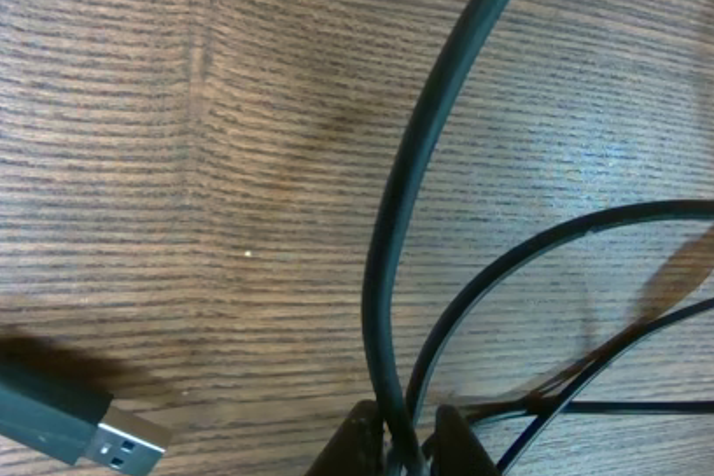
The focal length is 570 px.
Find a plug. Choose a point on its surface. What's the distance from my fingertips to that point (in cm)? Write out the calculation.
Where the fingertips would meet: at (408, 432), depth: about 9.5 cm
Plug: at (41, 410), depth: about 9.8 cm
Forward = object depth - fingertip depth = 9.8 - 9.5 = 0.3 cm
Right of the fingertips: about -6.4 cm
Down from the fingertips: about -0.3 cm
Total distance = sqrt(forward^2 + right^2 + down^2) = sqrt(0.3^2 + (-6.4)^2 + (-0.3)^2) = 6.4 cm
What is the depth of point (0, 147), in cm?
9.6
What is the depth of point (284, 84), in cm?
11.2
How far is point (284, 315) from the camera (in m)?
0.125
